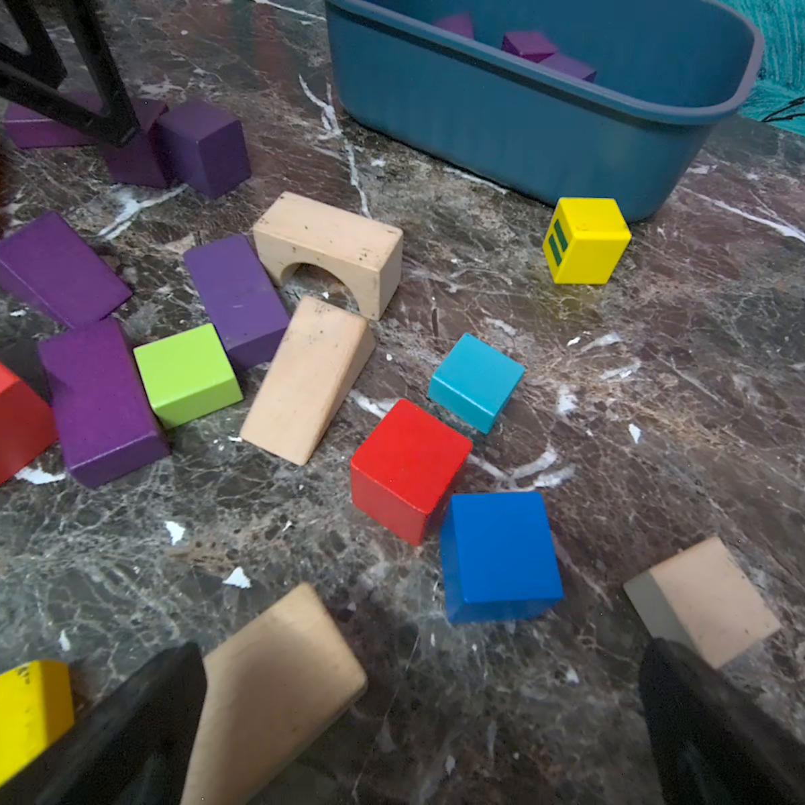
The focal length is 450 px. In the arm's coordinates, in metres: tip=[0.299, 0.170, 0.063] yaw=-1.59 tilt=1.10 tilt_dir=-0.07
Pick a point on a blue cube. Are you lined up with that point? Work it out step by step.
Blue cube: at (503, 582)
Going straight down, the gripper lands at: (400, 700)
Gap right in the image ~ 0.026 m
Gap up in the image ~ 0.024 m
Image right, in the arm's axes = (cos(yaw), sin(yaw)) = (cos(-1.59), sin(-1.59)) = (-0.019, -1.000)
Image up, in the arm's axes = (-sin(yaw), cos(yaw)) = (1.000, -0.019)
Move = gap right * image right + gap up * image up = 0.026 * (-0.019, -1.000) + 0.024 * (1.000, -0.019) = (0.024, -0.026) m
Goal = tip + move = (0.299, 0.170) + (0.024, -0.026) = (0.323, 0.144) m
Distance to move = sqrt(0.024**2 + (-0.026)**2) = 0.035 m
Lined up (within 0.02 m)? 0.035 >= 0.02, so no
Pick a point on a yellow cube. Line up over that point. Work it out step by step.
Yellow cube: at (588, 236)
Going straight down, the gripper lands at: (400, 700)
Gap right in the image ~ 0.081 m
Gap up in the image ~ 0.175 m
Image right, in the arm's axes = (cos(yaw), sin(yaw)) = (cos(-1.59), sin(-1.59)) = (-0.019, -1.000)
Image up, in the arm's axes = (-sin(yaw), cos(yaw)) = (1.000, -0.019)
Move = gap right * image right + gap up * image up = 0.081 * (-0.019, -1.000) + 0.175 * (1.000, -0.019) = (0.173, -0.084) m
Goal = tip + move = (0.299, 0.170) + (0.173, -0.084) = (0.472, 0.086) m
Distance to move = sqrt(0.173**2 + (-0.084)**2) = 0.192 m
Lined up before the move (within 0.02 m)? 0.192 >= 0.02, so no
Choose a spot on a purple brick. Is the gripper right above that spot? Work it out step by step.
Purple brick: at (109, 431)
Going straight down, the gripper lands at: (400, 700)
Gap right in the image ~ -0.104 m
Gap up in the image ~ 0.072 m
Image right, in the arm's axes = (cos(yaw), sin(yaw)) = (cos(-1.59), sin(-1.59)) = (-0.019, -1.000)
Image up, in the arm's axes = (-sin(yaw), cos(yaw)) = (1.000, -0.019)
Move = gap right * image right + gap up * image up = -0.104 * (-0.019, -1.000) + 0.072 * (1.000, -0.019) = (0.074, 0.103) m
Goal = tip + move = (0.299, 0.170) + (0.074, 0.103) = (0.373, 0.273) m
Distance to move = sqrt(0.074**2 + 0.103**2) = 0.127 m
Lined up (within 0.02 m)? 0.127 >= 0.02, so no
